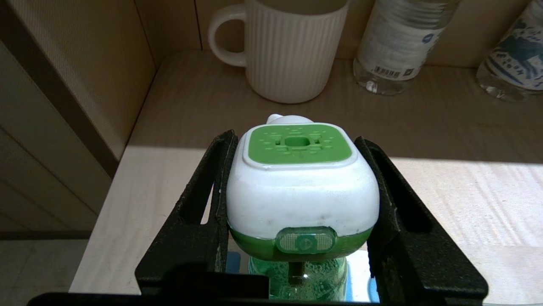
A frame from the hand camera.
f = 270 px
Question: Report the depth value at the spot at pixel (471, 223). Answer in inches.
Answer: About 8.6 inches from the camera.

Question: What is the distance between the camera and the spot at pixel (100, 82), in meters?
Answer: 0.205 meters from the camera.

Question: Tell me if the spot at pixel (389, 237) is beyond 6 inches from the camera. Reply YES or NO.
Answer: NO

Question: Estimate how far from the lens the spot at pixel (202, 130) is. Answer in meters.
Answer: The spot at pixel (202, 130) sits about 0.271 meters away.

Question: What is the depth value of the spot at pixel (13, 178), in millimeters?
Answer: The spot at pixel (13, 178) sits about 579 millimeters away.

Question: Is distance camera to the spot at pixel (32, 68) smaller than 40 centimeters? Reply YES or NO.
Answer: YES

